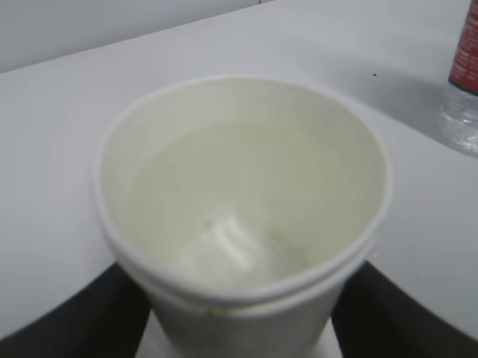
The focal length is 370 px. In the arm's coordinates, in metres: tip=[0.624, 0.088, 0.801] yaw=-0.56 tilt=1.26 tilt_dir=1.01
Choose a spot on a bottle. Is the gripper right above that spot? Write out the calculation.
Bottle: at (460, 104)
Spot straight below the gripper: (244, 335)
Offset right in the picture ≈ 0.115 m
Offset up in the picture ≈ 0.101 m
Picture right, in the arm's axes = (cos(yaw), sin(yaw)) = (cos(-0.56), sin(-0.56)) = (0.847, -0.531)
Picture up, in the arm's axes = (-sin(yaw), cos(yaw)) = (0.531, 0.847)
Move = offset right * picture right + offset up * picture up = 0.115 * (0.847, -0.531) + 0.101 * (0.531, 0.847) = (0.151, 0.024) m
Target = tip + move = (0.624, 0.088) + (0.151, 0.024) = (0.775, 0.112) m
Length of the move = sqrt(0.151^2 + 0.024^2) = 0.153 m
Lined up (within 0.02 m)? 0.153 >= 0.02, so no
